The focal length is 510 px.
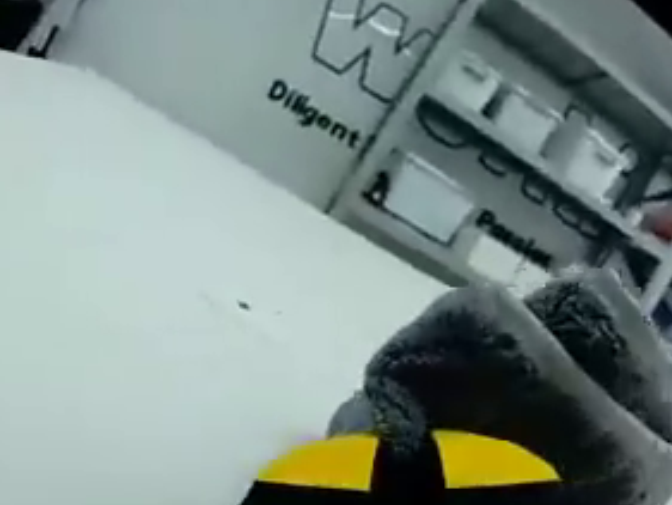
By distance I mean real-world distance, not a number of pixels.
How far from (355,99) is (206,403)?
244.7cm

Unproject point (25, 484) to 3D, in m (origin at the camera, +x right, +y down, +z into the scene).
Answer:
(-0.099, 0.074, 0.125)

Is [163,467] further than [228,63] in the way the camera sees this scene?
No

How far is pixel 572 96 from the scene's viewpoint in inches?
99.68

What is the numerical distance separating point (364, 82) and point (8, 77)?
7.181 feet

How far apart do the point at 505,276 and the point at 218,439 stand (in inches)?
84.06

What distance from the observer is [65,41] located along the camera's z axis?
2.196 metres

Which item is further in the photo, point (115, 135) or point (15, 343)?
point (115, 135)

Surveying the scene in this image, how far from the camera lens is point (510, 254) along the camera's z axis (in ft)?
7.075

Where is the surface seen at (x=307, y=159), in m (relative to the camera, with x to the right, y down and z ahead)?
(-0.152, -0.476, 2.585)

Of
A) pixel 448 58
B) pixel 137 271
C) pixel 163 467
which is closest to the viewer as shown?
pixel 163 467

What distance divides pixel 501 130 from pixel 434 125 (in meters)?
0.561

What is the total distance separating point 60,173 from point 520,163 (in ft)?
8.375

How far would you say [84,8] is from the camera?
2159 millimetres

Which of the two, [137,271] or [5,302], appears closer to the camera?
[5,302]

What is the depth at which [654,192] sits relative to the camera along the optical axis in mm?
2648

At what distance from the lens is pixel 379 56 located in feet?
8.101

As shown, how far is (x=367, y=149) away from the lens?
2.567m

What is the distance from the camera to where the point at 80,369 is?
19.4 cm

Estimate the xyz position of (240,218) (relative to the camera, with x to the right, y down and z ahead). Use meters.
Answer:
(-0.110, -0.037, 0.573)

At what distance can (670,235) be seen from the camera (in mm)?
2659

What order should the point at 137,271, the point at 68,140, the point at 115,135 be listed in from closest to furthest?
the point at 137,271 < the point at 68,140 < the point at 115,135

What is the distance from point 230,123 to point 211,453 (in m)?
2.492
